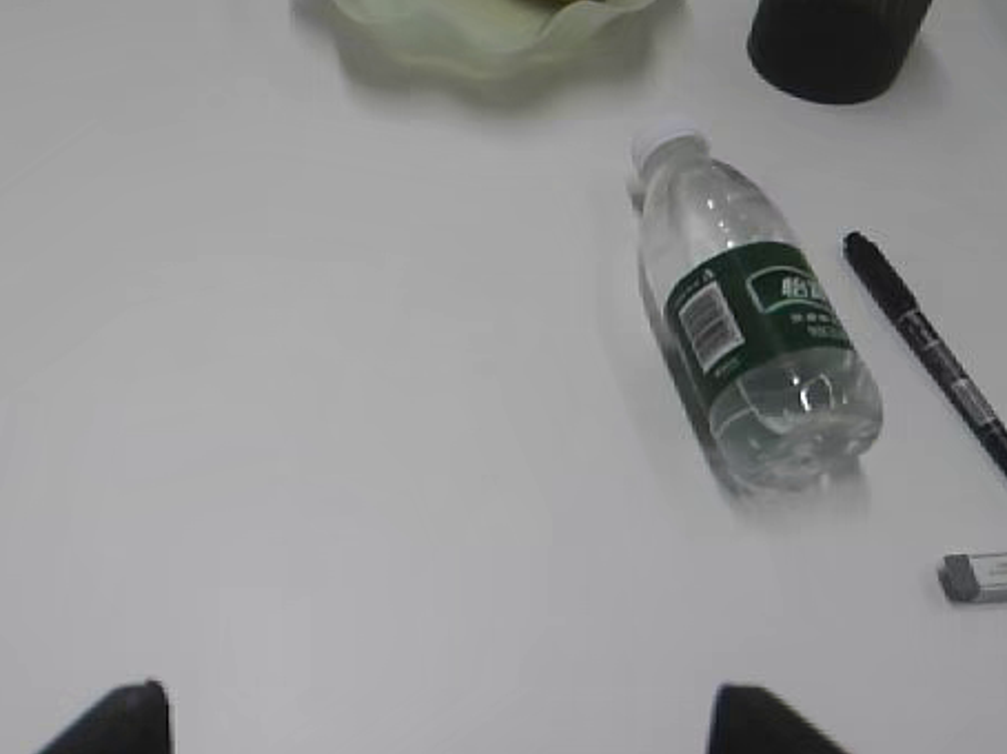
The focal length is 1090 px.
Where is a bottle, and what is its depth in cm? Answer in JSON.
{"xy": [757, 333], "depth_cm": 40.1}
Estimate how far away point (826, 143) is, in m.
0.539
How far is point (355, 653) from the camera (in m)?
0.383
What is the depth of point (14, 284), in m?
0.471
